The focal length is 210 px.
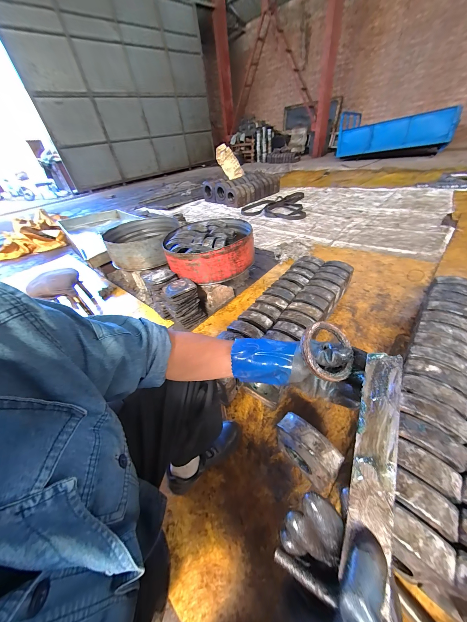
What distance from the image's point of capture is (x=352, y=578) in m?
0.166

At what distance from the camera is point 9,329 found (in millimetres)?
209

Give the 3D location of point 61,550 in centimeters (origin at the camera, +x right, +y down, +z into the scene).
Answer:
(-14.3, 19.9, 17.3)

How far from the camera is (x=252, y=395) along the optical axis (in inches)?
35.12

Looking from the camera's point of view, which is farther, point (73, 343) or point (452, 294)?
point (452, 294)

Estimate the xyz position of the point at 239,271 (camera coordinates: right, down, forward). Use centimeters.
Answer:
(3.7, -24.8, 130.6)

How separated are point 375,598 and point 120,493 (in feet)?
0.879

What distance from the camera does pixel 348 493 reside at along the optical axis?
215 millimetres

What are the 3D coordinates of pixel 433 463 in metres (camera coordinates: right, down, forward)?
(0.495, 0.378, 0.517)

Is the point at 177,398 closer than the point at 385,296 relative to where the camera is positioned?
Yes

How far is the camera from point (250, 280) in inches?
67.41

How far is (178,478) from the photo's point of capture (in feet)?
2.083

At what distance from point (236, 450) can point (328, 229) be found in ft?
7.731

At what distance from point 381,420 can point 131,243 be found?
1576 millimetres

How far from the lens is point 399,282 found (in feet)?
4.601

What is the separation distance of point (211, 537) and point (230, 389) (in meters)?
0.413

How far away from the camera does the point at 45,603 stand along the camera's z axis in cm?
18.0

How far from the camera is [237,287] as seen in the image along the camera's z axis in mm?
1611

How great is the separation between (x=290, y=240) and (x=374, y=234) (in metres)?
0.791

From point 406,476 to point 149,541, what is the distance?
571 millimetres

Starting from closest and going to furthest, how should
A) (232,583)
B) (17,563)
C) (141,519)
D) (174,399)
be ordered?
(17,563) < (141,519) < (174,399) < (232,583)

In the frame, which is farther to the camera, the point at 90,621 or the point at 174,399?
the point at 174,399

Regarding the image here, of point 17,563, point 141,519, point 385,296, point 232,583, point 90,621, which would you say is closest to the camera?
point 17,563
